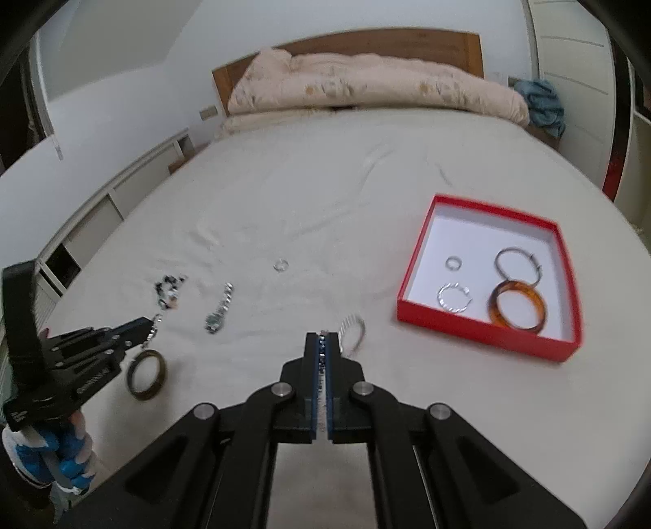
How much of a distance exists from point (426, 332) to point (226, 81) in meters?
1.957

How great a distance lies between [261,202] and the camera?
49.0 centimetres

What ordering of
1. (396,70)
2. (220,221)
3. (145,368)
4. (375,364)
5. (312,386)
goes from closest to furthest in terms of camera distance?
(312,386) → (375,364) → (145,368) → (220,221) → (396,70)

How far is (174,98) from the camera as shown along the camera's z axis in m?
1.402

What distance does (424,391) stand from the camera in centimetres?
18.7

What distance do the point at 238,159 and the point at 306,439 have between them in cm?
90.8

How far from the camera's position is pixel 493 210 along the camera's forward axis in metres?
0.287

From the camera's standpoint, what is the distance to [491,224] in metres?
0.299

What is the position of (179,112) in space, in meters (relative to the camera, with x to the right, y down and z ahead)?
(-1.185, -1.336, 1.504)

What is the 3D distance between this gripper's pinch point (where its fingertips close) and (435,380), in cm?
13.1

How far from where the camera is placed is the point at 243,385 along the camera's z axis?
225 mm

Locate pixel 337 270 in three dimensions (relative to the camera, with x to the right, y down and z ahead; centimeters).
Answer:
(1.9, -0.4, 31.1)

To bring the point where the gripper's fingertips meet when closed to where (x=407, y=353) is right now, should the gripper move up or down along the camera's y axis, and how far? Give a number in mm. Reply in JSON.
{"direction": "down", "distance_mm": 38}

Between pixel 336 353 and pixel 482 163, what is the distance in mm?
597

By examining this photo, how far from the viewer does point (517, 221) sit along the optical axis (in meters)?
0.271

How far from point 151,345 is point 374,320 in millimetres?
301

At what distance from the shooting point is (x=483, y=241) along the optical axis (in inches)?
11.40

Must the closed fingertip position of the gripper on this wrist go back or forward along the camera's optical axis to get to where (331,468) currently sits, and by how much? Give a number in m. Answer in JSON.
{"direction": "forward", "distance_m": 0.028}

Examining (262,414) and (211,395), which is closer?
(262,414)

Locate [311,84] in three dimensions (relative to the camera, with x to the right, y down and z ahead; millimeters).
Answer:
(-53, -955, 997)

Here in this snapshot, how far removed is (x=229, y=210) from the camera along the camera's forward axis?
0.499 metres

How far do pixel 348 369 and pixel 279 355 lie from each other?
166 mm

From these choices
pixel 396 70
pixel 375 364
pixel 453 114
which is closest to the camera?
pixel 375 364

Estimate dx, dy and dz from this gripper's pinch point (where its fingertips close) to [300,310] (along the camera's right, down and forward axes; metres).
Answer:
(-0.026, 0.004, 0.150)

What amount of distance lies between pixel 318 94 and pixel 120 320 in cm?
122.3

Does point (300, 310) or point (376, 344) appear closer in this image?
point (376, 344)

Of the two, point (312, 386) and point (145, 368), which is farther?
point (145, 368)
